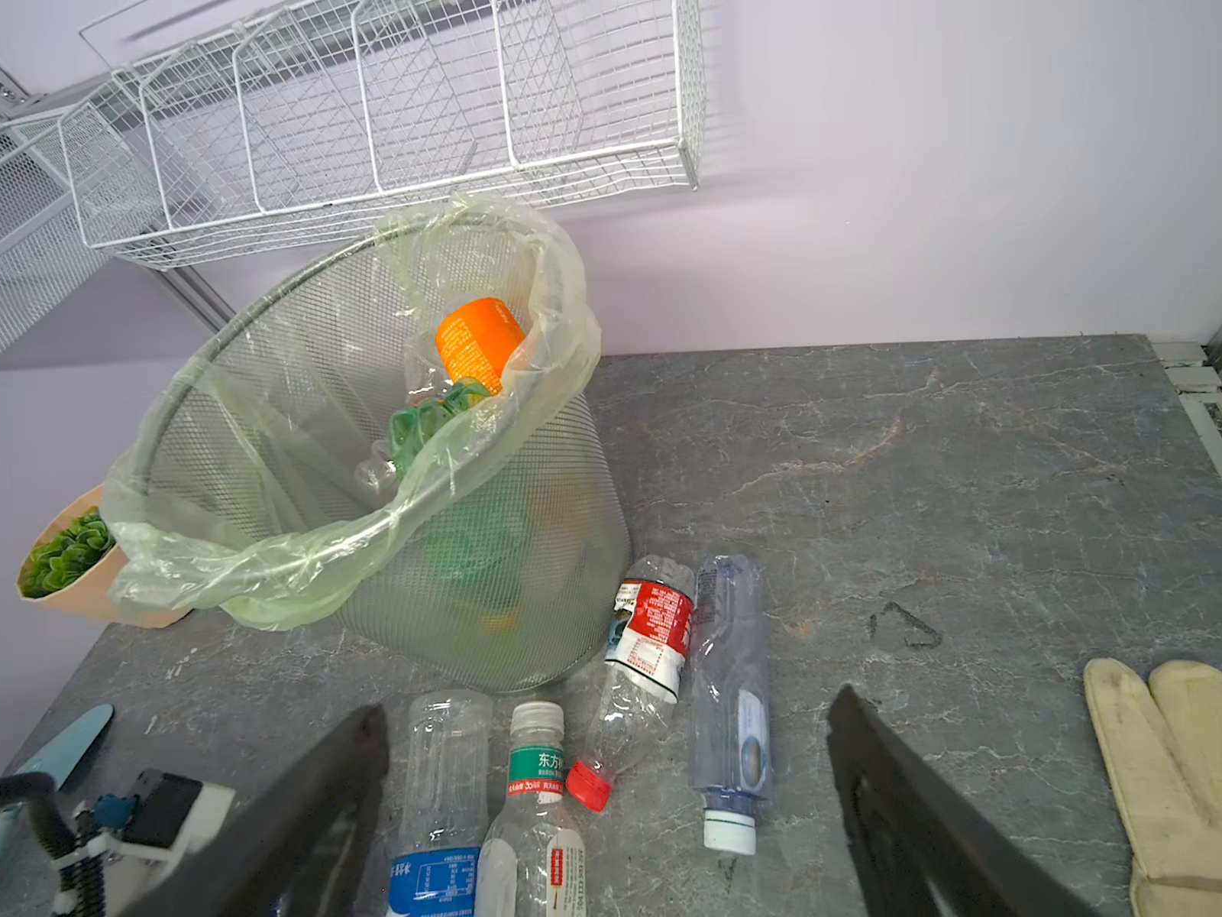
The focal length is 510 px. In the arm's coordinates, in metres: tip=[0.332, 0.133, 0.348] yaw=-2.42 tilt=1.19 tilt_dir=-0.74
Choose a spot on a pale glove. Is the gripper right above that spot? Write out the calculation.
Pale glove: at (1218, 762)
Where the gripper would land: (733, 854)
Error right in the picture: about 0.286 m
Error up in the picture: about 0.034 m
Picture right, in the arm's axes = (cos(yaw), sin(yaw)) = (cos(-2.42), sin(-2.42)) = (-0.751, -0.661)
Picture up, in the arm's axes = (-sin(yaw), cos(yaw)) = (0.661, -0.751)
Move = error right * picture right + error up * picture up = 0.286 * (-0.751, -0.661) + 0.034 * (0.661, -0.751) = (-0.192, -0.215) m
Target = tip + move = (0.332, 0.133) + (-0.192, -0.215) = (0.140, -0.082) m
Length of the move = sqrt((-0.192)^2 + (-0.215)^2) = 0.288 m
Lined up (within 0.02 m)? 0.288 >= 0.02, so no
